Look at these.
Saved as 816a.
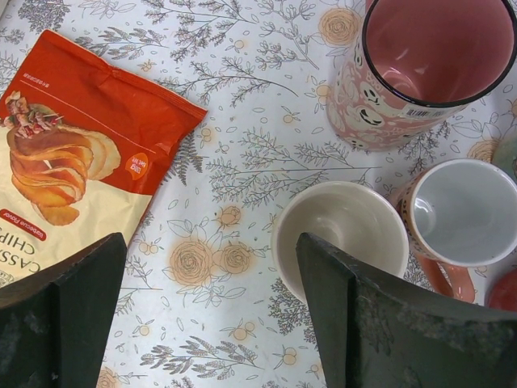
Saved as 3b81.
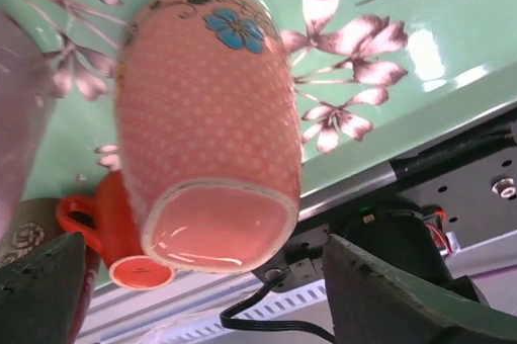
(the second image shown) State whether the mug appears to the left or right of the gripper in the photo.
left

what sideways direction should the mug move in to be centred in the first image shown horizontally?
left

